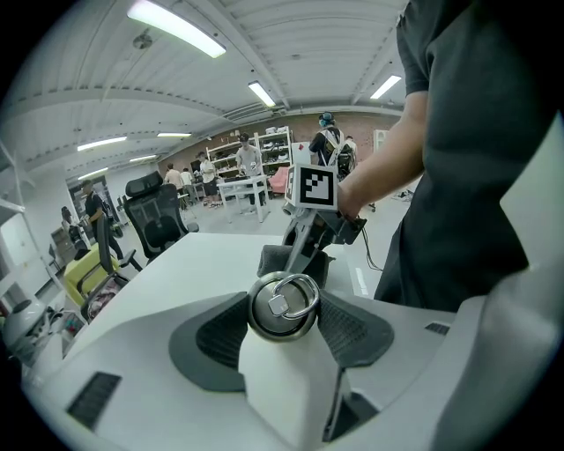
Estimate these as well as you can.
The 3D distance between the spot at (175,262) and the spot at (345,209) comes to 491 mm.
Going straight from the spot at (177,212) to the spot at (202,130) covers 4824 mm.
The distance from the camera to the spot at (177,212) is 1048 mm.
In this image, the depth of the spot at (382,215) is roughly 2157 mm.
The camera sees the spot at (175,262) at a depth of 356 mm.
From where the picture was taken, the spot at (298,349) is about 149 mm away.
distance from the spot at (315,144) to the spot at (382,215) is roughly 1845 mm
